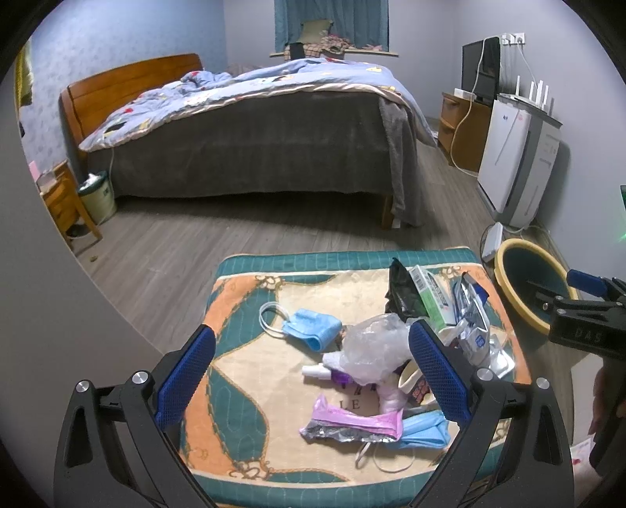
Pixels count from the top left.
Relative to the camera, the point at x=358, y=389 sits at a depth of 274 millimeters.
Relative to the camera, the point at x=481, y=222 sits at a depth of 899 millimeters.
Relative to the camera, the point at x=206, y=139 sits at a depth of 801 millimeters.
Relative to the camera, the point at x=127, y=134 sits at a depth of 845 millimeters.
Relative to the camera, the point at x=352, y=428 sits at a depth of 207 millimeters.
